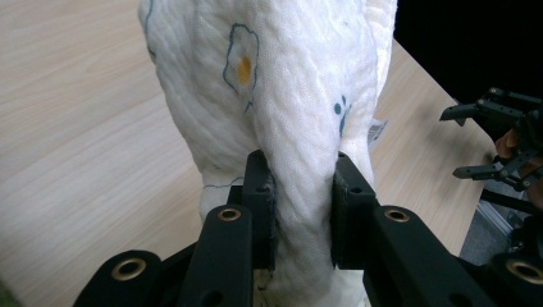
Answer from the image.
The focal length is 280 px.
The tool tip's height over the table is 0.159 m.
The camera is 0.256 m above the table.
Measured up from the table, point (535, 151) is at 0.091 m.
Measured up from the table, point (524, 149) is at 0.084 m.
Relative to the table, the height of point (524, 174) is 0.076 m.
